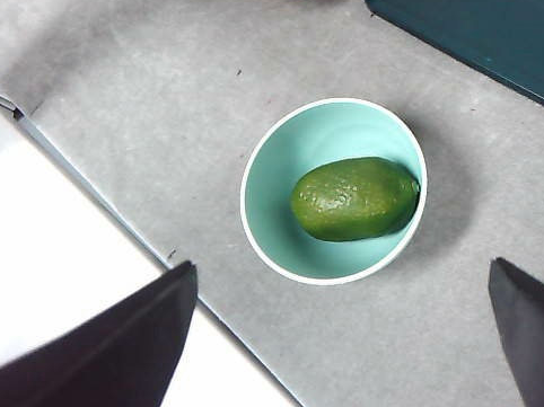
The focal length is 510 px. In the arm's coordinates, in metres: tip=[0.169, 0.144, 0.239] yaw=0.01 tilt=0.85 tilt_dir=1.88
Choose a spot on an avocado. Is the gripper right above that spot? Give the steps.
Avocado: at (353, 196)
Going straight down, the gripper lands at: (455, 346)
Offset right in the picture: about -0.047 m
Offset up in the picture: about 0.081 m
Picture right, in the arm's axes = (cos(yaw), sin(yaw)) = (cos(0.01), sin(0.01)) = (1.000, 0.010)
Picture up, in the arm's axes = (-sin(yaw), cos(yaw)) = (-0.010, 1.000)
Move = offset right * picture right + offset up * picture up = -0.047 * (1.000, 0.010) + 0.081 * (-0.010, 1.000) = (-0.048, 0.081) m
Target = tip + move = (0.169, 0.144) + (-0.048, 0.081) = (0.121, 0.225) m
Distance to move = sqrt((-0.048)^2 + 0.081^2) = 0.094 m
Lined up (within 0.02 m)? 0.094 >= 0.02, so no
